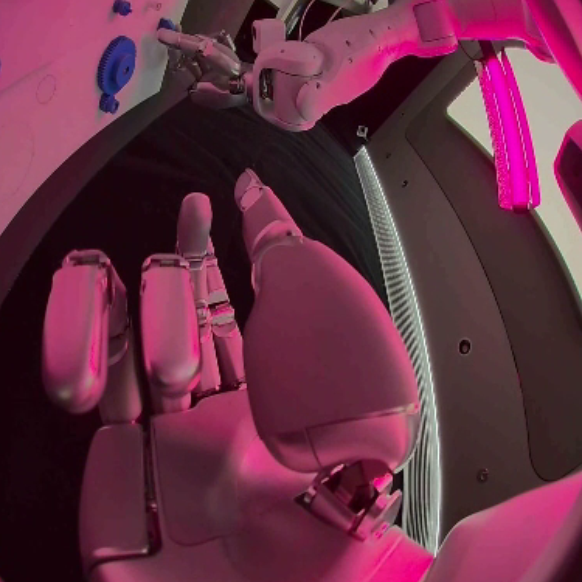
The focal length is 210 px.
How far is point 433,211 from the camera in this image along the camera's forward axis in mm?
1520

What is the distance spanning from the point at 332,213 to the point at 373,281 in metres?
0.495

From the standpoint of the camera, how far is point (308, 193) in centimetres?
133.8

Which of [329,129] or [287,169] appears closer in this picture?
[287,169]

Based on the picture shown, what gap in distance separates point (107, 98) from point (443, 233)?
74.77 inches

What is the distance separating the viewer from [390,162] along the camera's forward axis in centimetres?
215.7

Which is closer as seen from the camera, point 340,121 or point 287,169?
point 287,169

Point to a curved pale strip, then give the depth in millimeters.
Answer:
(410, 325), 1367 millimeters

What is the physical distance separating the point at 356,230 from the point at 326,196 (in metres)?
0.340

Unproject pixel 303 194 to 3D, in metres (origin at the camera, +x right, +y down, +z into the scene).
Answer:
(0.088, -0.490, 1.289)

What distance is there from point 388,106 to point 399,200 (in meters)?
1.413

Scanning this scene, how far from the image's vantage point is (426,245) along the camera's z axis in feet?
4.953

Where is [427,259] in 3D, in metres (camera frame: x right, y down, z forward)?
(1.067, -0.169, 1.462)

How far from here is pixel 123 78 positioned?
138 millimetres

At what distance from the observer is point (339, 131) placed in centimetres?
262.8

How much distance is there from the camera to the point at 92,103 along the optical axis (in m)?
0.127

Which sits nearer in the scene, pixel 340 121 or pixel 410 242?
pixel 410 242

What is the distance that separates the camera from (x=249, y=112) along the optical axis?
4.123 ft
